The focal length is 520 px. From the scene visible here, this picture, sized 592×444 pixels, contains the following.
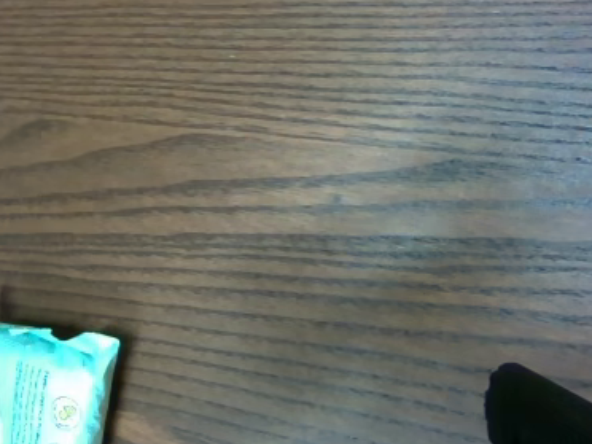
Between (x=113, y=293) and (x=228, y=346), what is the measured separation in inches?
2.24

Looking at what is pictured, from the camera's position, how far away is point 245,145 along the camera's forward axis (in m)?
0.197

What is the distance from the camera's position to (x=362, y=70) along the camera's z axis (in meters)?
0.184

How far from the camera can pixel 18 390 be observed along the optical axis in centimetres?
19.9

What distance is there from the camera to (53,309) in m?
0.226

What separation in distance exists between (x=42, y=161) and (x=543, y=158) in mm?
203

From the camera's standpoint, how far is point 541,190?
0.168 meters

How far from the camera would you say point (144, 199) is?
0.211 meters

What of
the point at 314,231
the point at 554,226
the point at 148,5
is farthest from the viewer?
the point at 148,5

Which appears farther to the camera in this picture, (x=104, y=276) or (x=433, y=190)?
(x=104, y=276)

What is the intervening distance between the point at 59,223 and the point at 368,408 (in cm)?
15.2

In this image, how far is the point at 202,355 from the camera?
0.203 metres

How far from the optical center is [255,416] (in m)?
0.197

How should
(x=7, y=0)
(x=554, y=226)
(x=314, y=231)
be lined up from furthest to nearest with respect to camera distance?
(x=7, y=0), (x=314, y=231), (x=554, y=226)

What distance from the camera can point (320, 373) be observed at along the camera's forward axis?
0.621ft

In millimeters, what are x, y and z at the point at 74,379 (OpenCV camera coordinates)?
(-86, 61, 194)

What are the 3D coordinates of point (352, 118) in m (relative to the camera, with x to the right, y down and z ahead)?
(0.020, -0.037, 0.185)

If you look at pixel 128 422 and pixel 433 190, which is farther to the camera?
pixel 128 422

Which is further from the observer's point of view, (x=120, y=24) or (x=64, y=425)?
(x=120, y=24)

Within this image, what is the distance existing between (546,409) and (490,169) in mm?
103

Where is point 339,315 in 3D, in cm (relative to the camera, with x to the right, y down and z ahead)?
(1.5, 3.3, 18.7)

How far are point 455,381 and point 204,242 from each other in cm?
10.1
